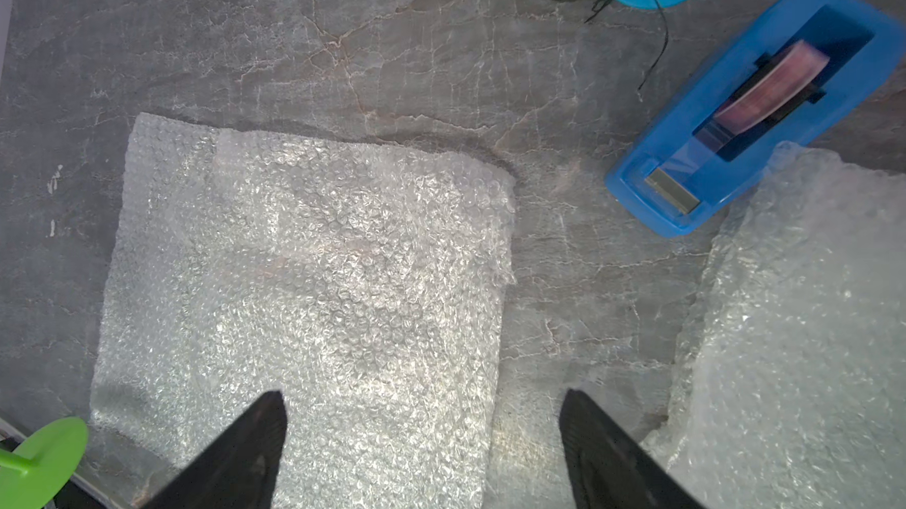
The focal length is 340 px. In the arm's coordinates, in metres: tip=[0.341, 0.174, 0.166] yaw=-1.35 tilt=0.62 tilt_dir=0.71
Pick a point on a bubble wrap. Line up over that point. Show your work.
Bubble wrap: pixel (310, 271)
Where the gripper would land: (490, 314)
Error right in the image ≈ -0.149 m
Error up in the image ≈ 0.023 m
Image right, in the arm's axes = (cos(yaw), sin(yaw)) = (cos(-1.35), sin(-1.35)) = (0.219, -0.976)
Image up, in the arm's axes = (-sin(yaw), cos(yaw)) = (0.976, 0.219)
Move = error right · image right + error up · image up = -0.149 · (0.219, -0.976) + 0.023 · (0.976, 0.219) = (-0.010, 0.150) m
Goal = tip + move = (0.341, 0.174) + (-0.010, 0.150) = (0.331, 0.324) m
Length of the move = √((-0.010)² + 0.150²) = 0.150 m
Already lined up (within 0.02 m)? 0.150 ≥ 0.02, so no
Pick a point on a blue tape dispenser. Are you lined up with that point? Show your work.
Blue tape dispenser: pixel (775, 88)
Where the gripper would land: (490, 314)
Error right in the image ≈ 0.131 m
Error up in the image ≈ 0.109 m
Image right, in the arm's axes = (cos(yaw), sin(yaw)) = (cos(-1.35), sin(-1.35)) = (0.219, -0.976)
Image up, in the arm's axes = (-sin(yaw), cos(yaw)) = (0.976, 0.219)
Move = error right · image right + error up · image up = 0.131 · (0.219, -0.976) + 0.109 · (0.976, 0.219) = (0.135, -0.104) m
Goal = tip + move = (0.341, 0.174) + (0.135, -0.104) = (0.476, 0.070) m
Length of the move = √(0.135² + (-0.104)²) = 0.170 m
Lined up (within 0.02 m)? 0.170 ≥ 0.02, so no
